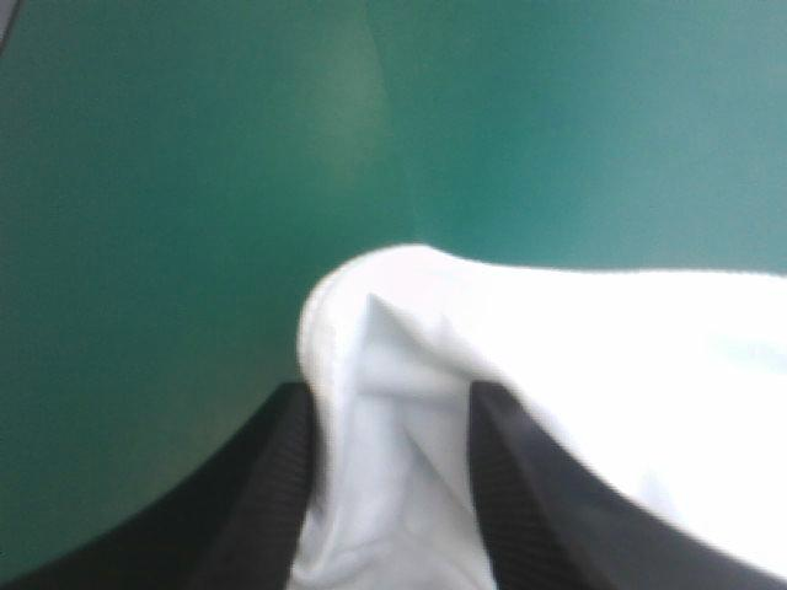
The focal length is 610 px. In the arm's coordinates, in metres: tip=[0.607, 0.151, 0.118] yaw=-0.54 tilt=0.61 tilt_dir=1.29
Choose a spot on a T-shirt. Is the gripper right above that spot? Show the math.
T-shirt: pixel (590, 368)
Going straight down, the gripper lands at: (404, 422)
Offset right in the image ≈ 0.040 m
Offset up in the image ≈ 0.010 m
Image right, in the arm's axes = (cos(yaw), sin(yaw)) = (cos(-0.54), sin(-0.54)) = (0.858, -0.514)
Image up, in the arm's axes = (-sin(yaw), cos(yaw)) = (0.514, 0.858)
Move = offset right · image right + offset up · image up = 0.040 · (0.858, -0.514) + 0.010 · (0.514, 0.858) = (0.039, -0.012) m
Target = tip + move = (0.607, 0.151) + (0.039, -0.012) = (0.646, 0.139) m
Distance to move = √(0.039² + (-0.012)²) = 0.041 m
Lined up (within 0.02 m)? 0.041 ≥ 0.02, so no
